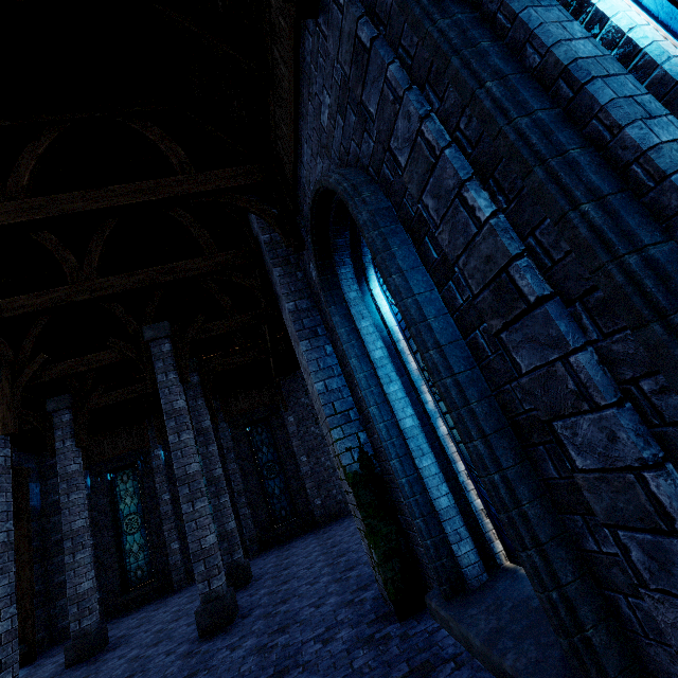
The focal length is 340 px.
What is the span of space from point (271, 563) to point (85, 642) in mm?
5058

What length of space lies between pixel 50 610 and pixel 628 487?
62.3 feet

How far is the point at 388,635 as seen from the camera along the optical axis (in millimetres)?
4258

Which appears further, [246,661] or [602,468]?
[246,661]

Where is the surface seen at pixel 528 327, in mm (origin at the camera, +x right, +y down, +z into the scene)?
(899, -53, 1611)

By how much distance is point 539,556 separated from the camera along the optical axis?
70.7 inches

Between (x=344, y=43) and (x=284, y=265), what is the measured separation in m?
4.11

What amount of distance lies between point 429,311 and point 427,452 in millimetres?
1882

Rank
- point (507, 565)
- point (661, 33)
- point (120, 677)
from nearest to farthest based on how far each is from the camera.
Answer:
point (661, 33) → point (507, 565) → point (120, 677)

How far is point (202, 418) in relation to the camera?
11.5 metres

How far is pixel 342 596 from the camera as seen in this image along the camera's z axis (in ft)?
19.9

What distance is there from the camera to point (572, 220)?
1.05 meters

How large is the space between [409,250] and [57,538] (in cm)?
1827

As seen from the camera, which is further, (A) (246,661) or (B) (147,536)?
(B) (147,536)

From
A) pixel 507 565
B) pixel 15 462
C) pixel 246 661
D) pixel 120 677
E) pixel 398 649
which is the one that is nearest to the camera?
pixel 507 565

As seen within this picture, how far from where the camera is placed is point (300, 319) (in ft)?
19.5

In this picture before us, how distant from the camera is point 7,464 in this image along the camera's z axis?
789 centimetres

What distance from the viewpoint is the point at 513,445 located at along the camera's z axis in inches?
78.6

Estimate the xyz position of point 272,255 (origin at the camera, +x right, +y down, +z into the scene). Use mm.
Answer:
(-1249, -1569, 6395)

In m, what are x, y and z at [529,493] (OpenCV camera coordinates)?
(1.07, 0.86, 1.90)

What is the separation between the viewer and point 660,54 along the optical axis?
3.91 ft

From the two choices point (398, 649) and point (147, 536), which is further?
point (147, 536)

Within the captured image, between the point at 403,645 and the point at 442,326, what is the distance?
3991mm
